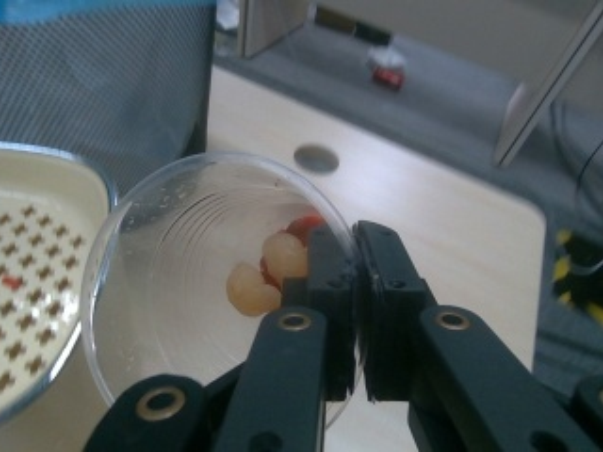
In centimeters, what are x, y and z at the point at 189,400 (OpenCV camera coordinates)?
(-1.5, 2.4, 5.5)

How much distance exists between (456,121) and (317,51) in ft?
2.350

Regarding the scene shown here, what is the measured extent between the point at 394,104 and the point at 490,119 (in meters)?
0.440

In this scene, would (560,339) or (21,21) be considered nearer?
(21,21)

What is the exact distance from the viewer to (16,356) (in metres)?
0.158

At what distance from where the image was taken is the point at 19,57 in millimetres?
216

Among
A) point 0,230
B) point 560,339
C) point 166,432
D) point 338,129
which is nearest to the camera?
point 166,432

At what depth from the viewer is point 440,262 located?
0.369 meters

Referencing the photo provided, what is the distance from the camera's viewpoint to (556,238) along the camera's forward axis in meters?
1.315

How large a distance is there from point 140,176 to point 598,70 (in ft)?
4.775

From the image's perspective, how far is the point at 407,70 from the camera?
1931 millimetres

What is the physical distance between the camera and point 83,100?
0.246 meters

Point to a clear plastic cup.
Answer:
(195, 283)

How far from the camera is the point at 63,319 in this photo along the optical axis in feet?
0.579

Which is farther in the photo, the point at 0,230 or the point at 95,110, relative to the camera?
the point at 95,110

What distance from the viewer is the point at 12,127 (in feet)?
0.807

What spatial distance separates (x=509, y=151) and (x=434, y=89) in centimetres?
51.4

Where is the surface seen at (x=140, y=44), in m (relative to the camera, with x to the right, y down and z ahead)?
(-0.096, -0.108, 0.244)
